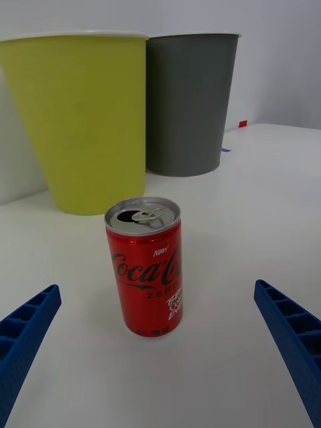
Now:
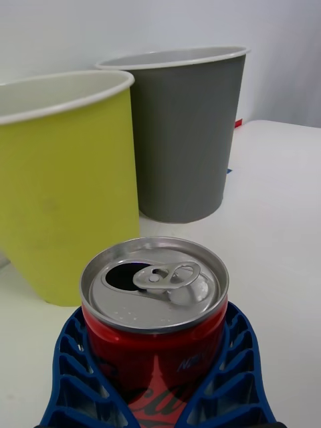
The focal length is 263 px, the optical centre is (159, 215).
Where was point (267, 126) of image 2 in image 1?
[268, 128]
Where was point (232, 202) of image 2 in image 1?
[226, 168]
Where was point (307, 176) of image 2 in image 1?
[294, 156]
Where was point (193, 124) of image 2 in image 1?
[194, 85]
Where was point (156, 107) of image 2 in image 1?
[166, 68]
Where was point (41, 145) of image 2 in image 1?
[84, 56]
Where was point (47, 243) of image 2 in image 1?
[75, 144]
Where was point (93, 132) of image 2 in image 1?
[119, 57]
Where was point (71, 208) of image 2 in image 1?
[96, 115]
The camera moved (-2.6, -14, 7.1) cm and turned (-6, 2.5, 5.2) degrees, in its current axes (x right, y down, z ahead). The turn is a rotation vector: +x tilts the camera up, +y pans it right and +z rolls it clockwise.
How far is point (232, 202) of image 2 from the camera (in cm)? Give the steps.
Same point in image 1: (226, 168)
Lens distortion: small
Corrected for the turn = (226, 168) rotated by (6, -2.5, -5.2) degrees = (210, 134)
Parallax in y = 134 - 202 = -68 px
Pixels from centre = 134 - 215 = -81 px
Depth = (focal length · move down - pixels from centre · move ahead) / parallax = (263 · (-14) - (-81) · 7.1) / (-68) = (-3682 - (-575.1)) / (-68) = -3106.9 / (-68) = 45.7 cm
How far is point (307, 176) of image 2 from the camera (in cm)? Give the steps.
Same point in image 1: (294, 156)
Lens distortion: small
Corrected for the turn = (294, 156) rotated by (6, -2.5, -5.2) degrees = (277, 116)
Parallax in y = 116 - 176 = -60 px
Pixels from centre = 116 - 215 = -99 px
Depth = (focal length · move down - pixels from centre · move ahead) / parallax = (263 · (-14) - (-99) · 7.1) / (-60) = (-3682 - (-702.9)) / (-60) = -2979.1 / (-60) = 49.7 cm
